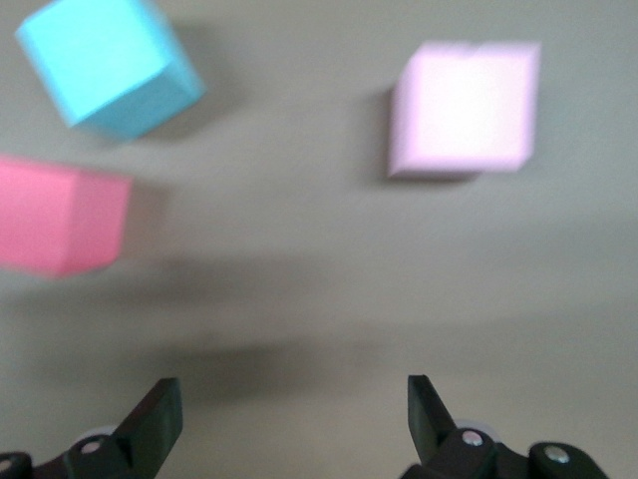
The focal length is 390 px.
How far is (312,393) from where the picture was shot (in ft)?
0.921

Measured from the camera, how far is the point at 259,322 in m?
0.278

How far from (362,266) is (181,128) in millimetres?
159

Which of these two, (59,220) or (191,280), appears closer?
(59,220)

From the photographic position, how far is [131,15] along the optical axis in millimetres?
203

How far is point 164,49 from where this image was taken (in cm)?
22.4

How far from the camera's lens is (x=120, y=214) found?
26.9cm

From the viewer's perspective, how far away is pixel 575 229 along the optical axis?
0.266 m

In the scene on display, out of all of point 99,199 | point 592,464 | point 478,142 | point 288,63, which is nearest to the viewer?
point 592,464

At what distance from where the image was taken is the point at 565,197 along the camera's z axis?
0.264 metres

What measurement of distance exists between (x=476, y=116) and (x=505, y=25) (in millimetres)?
103

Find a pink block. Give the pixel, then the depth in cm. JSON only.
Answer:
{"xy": [467, 108], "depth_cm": 20.4}

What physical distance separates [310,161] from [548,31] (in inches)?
7.15

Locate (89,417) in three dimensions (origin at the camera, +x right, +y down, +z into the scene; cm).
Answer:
(-17.4, 13.2, 28.7)

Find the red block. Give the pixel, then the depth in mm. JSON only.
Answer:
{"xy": [60, 215], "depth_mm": 212}

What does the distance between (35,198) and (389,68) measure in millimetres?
230

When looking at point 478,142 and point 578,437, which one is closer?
point 478,142

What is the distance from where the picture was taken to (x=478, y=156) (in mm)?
206

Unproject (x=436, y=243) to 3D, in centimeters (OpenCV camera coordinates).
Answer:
(8.0, 0.2, 26.9)
